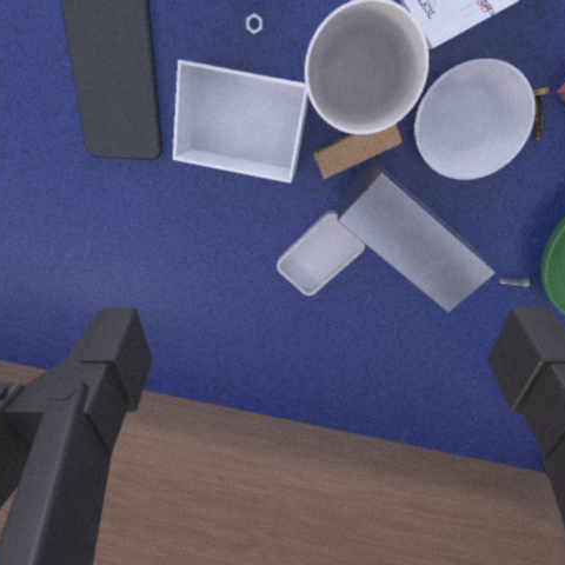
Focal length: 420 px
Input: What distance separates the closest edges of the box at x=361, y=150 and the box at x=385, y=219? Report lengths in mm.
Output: 5
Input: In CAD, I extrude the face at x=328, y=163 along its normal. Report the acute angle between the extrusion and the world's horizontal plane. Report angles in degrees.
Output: 90
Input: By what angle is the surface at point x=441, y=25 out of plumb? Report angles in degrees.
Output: 43
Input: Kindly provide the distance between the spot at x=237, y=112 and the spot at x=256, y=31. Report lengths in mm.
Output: 67
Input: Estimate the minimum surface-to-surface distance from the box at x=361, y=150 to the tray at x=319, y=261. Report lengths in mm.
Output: 35
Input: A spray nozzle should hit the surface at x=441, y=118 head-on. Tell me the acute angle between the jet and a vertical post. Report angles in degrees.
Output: 0
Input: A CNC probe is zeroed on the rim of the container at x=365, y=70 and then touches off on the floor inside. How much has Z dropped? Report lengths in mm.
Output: 101
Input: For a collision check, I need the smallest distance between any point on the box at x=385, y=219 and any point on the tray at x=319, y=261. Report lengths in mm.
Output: 8
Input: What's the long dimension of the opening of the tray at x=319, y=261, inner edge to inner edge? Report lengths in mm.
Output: 80
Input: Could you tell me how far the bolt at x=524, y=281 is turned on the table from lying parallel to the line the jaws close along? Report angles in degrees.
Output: 5
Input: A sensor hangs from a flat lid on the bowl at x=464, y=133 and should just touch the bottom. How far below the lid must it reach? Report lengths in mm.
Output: 28
